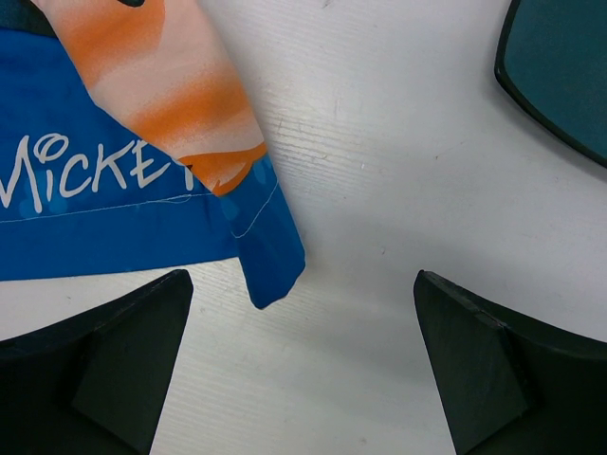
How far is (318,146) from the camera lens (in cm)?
23.8

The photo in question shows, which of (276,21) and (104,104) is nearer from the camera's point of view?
(104,104)

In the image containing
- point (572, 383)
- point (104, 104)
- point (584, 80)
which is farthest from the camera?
point (584, 80)

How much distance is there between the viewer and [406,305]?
0.242 metres

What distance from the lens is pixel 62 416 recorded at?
7.2 cm

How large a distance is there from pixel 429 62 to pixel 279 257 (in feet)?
0.498

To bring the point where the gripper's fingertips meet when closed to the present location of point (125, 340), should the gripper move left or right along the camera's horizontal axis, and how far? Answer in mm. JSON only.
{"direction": "left", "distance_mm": 46}

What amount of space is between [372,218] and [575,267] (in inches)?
5.18

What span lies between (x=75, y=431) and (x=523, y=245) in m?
0.247

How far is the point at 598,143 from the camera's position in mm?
214

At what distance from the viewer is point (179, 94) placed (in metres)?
0.178

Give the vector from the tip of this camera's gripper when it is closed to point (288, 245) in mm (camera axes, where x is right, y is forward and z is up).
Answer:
(-7, 77, 9)

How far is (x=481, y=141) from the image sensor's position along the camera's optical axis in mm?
231

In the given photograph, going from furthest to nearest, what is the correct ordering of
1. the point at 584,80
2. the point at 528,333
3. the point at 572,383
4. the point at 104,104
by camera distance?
1. the point at 584,80
2. the point at 104,104
3. the point at 528,333
4. the point at 572,383

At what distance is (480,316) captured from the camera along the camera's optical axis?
3.67 inches

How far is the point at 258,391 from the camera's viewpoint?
0.253 meters

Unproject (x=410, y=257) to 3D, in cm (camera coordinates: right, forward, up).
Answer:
(7.1, 24.0, -2.0)

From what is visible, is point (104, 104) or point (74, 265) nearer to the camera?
point (104, 104)

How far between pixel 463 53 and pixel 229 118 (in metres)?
0.151

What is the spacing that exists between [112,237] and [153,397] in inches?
6.50

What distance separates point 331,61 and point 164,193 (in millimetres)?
137

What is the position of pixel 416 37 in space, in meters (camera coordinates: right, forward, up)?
(0.072, 0.229, 0.117)

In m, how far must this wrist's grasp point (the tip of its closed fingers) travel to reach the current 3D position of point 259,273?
0.073

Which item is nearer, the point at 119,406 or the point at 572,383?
the point at 572,383

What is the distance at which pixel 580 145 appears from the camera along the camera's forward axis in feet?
0.696

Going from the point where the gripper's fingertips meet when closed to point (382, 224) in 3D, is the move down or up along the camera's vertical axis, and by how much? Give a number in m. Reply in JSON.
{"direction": "up", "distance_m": 0.022}

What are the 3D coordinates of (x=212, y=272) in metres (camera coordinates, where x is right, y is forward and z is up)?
(-0.058, 0.249, -0.031)
